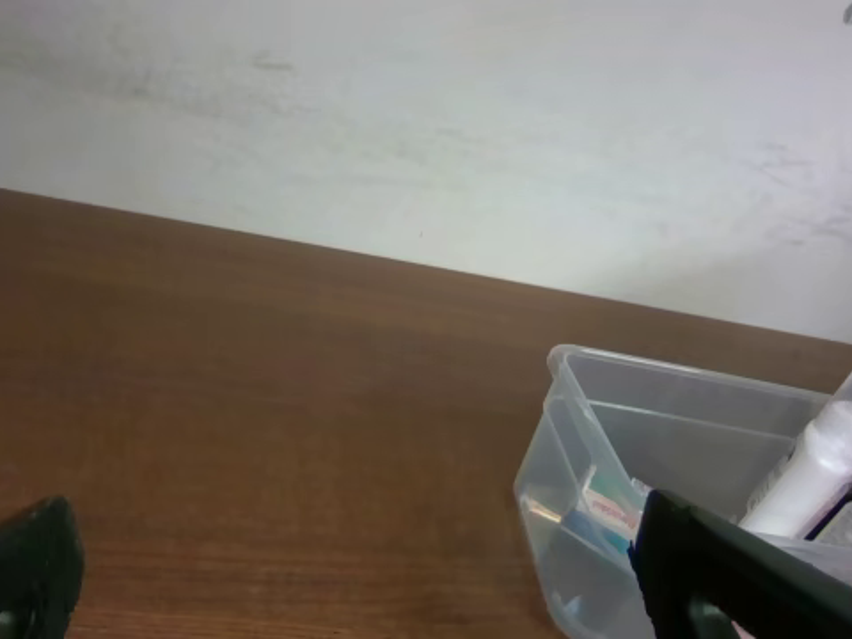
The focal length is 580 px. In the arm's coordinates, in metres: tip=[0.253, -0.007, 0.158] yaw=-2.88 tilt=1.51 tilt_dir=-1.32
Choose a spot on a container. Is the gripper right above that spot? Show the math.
Container: pixel (684, 428)
Spot straight below the gripper: below the picture
Error right in the picture ≈ 0.227 m
Error up in the picture ≈ 0.209 m
Picture right, in the arm's axes = (cos(yaw), sin(yaw)) = (cos(-2.88), sin(-2.88)) = (-0.966, -0.259)
Picture up, in the arm's axes = (-sin(yaw), cos(yaw)) = (0.259, -0.966)
Move = error right × picture right + error up × picture up = 0.227 × (-0.966, -0.259) + 0.209 × (0.259, -0.966) = (-0.165, -0.261) m
Target = tip + move = (0.253, -0.007) + (-0.165, -0.261) = (0.088, -0.268) m
Distance to move = √((-0.165)² + (-0.261)²) = 0.309 m
Lined up (within 0.02 m)? 0.309 ≥ 0.02, so no
